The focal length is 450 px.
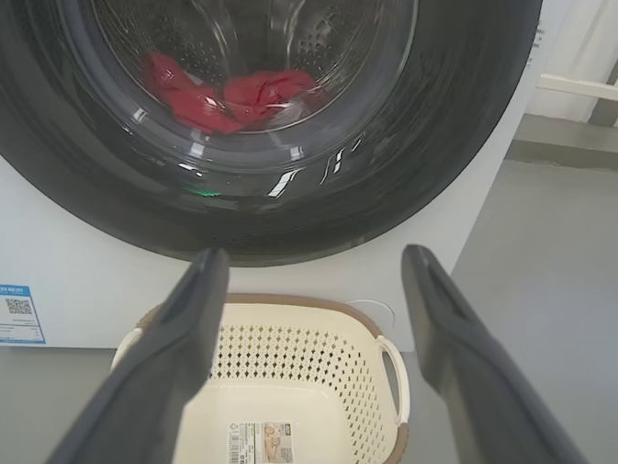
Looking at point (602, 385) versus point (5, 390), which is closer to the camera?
point (5, 390)

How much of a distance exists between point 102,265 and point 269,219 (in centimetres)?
20.7

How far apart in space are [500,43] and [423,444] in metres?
0.50

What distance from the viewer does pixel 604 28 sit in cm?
125.5

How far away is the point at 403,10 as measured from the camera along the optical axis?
391 millimetres

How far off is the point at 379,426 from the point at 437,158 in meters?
0.33

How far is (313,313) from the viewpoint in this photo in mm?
561

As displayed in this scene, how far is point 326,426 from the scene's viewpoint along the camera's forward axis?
585 millimetres

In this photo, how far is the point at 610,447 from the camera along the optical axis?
26.40 inches

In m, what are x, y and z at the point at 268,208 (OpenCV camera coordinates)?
(-0.041, -0.024, 0.465)

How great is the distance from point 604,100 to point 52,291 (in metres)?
1.61

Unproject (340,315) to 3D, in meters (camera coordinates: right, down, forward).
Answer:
(0.040, 0.105, 0.559)

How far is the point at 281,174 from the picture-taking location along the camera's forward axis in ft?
1.53

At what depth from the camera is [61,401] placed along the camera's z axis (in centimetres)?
53.2

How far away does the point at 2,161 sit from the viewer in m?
0.42

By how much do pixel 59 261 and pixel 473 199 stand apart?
46.1 cm

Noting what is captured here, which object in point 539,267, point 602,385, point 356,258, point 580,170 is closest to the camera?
point 356,258

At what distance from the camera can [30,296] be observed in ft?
1.73

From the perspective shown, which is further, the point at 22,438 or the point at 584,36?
the point at 584,36

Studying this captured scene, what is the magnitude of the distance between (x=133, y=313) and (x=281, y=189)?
0.849 feet

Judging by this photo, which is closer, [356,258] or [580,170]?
[356,258]

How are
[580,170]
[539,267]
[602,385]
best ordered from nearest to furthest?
[602,385] < [539,267] < [580,170]

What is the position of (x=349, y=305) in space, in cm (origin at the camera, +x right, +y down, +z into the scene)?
(5.2, 9.3, 56.6)
